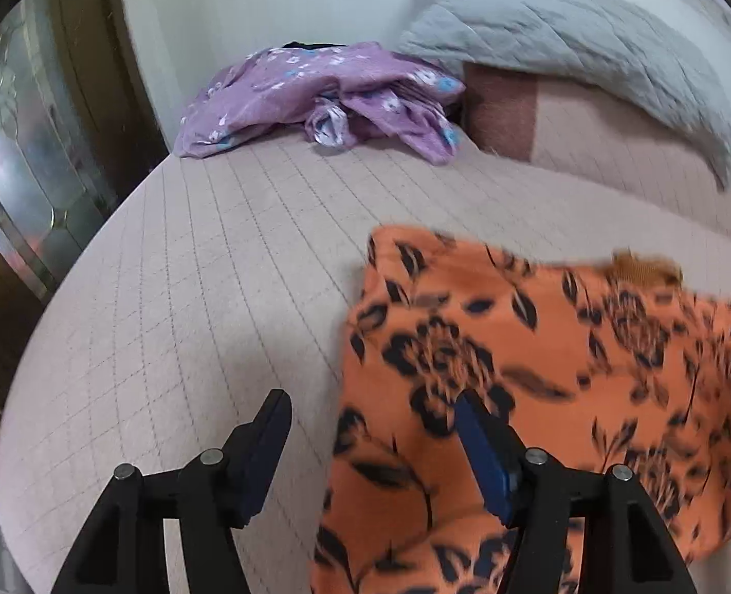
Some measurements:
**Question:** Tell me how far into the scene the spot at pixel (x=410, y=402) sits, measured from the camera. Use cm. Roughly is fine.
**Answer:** Roughly 15 centimeters.

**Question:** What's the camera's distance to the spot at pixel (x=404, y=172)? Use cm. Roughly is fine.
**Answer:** It's 34 centimeters away.

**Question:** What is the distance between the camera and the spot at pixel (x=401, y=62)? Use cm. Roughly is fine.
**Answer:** It's about 31 centimeters away.

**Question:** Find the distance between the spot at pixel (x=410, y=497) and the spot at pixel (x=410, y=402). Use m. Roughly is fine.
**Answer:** Somewhere around 0.05 meters.

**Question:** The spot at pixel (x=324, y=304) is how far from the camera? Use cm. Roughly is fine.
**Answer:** It's 23 centimeters away.

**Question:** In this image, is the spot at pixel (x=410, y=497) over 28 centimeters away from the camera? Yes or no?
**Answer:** no

